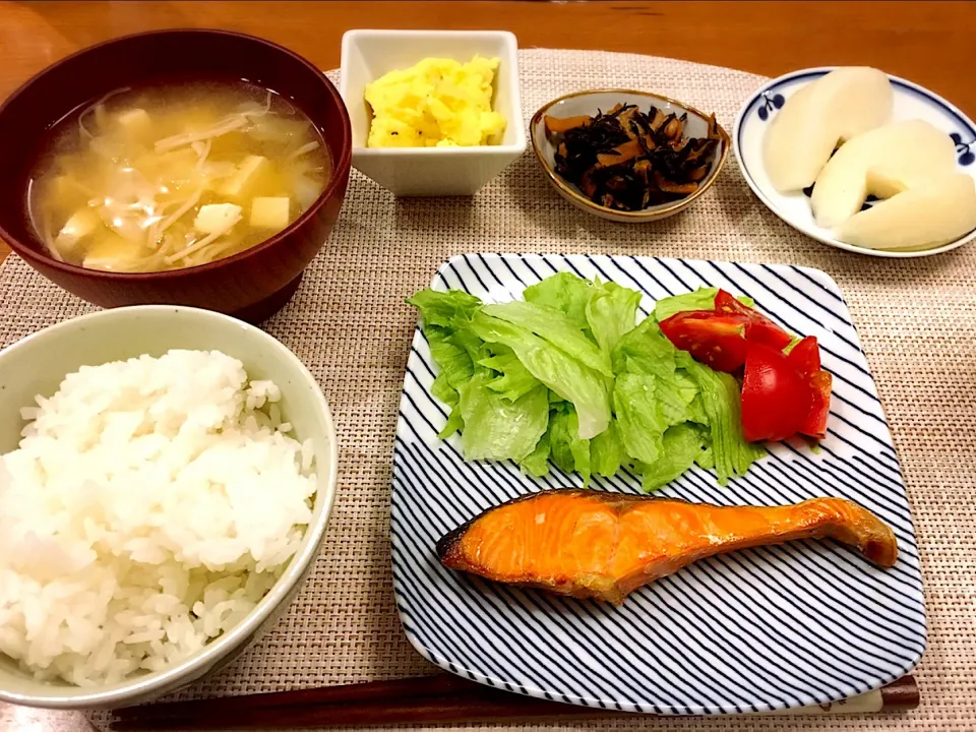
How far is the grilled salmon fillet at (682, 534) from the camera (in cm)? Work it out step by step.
Edges: (439, 540), (897, 557)
Physical span ≈ 15.5 cm
Span in the image = √((897 − 439)² + (557 − 540)²) = 458 px
Focal length ≈ 800 px
Distance = focal length × physical span / span in the image = 800 × 15.5 / 458 = 27.1 cm
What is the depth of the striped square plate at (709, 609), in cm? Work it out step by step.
Edges: (390, 482), (905, 485)
Physical span ≈ 17.4 cm
Span in the image = √((905 − 390)² + (485 − 482)²) = 515 px
Distance = focal length × physical span / span in the image = 800 × 17.4 / 515 = 27.0 cm
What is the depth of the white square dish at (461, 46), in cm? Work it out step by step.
Edges: (339, 91), (520, 91)
Physical span ≈ 8.2 cm
Span in the image = 520 − 339 = 181 px
Distance = focal length × physical span / span in the image = 800 × 8.2 / 181 = 36.2 cm
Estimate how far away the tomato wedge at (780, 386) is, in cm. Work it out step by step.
Edges: (760, 344), (760, 441)
Physical span ≈ 3.7 cm
Span in the image = 441 − 344 = 97 px
Distance = focal length × physical span / span in the image = 800 × 3.7 / 97 = 30.5 cm
